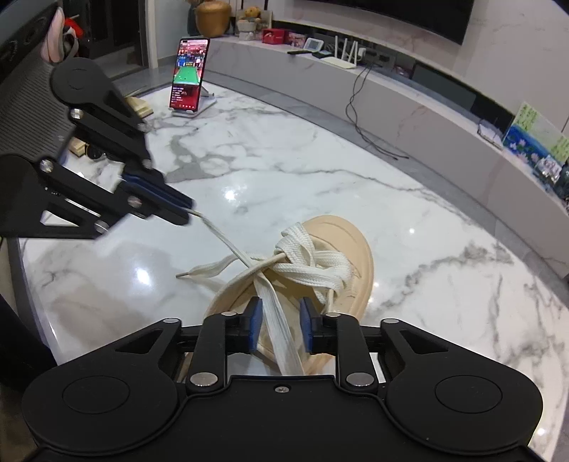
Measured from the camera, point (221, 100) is 56.1cm away.
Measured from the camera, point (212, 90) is 60.6cm away.
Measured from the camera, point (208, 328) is 8.6cm away.
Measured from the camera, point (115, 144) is 13.6cm away.
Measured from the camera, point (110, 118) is 13.4cm away.
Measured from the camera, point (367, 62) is 128.2cm away.
